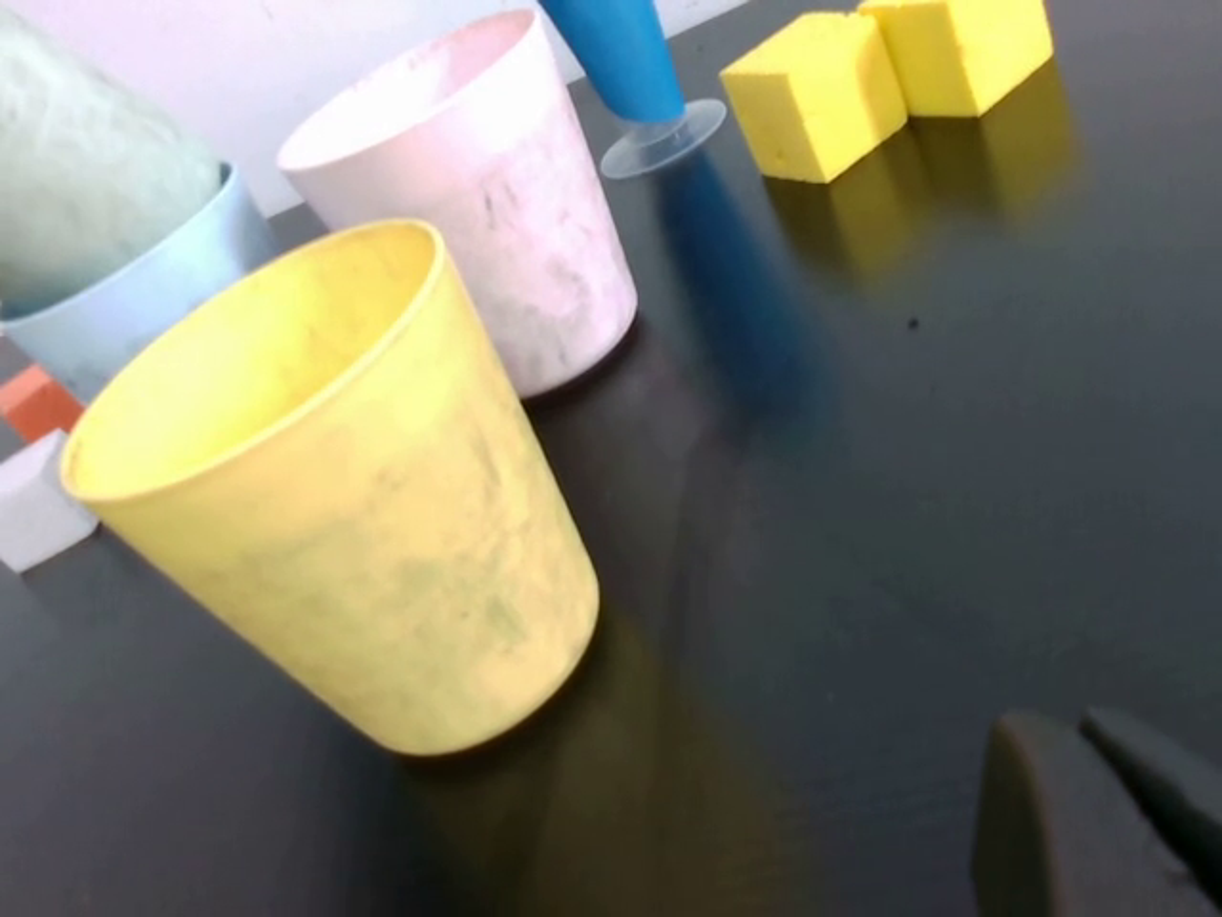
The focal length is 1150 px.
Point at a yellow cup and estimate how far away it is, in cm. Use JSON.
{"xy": [319, 457], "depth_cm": 18.1}
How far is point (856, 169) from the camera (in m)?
0.36
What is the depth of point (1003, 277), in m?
0.27
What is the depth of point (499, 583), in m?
0.21
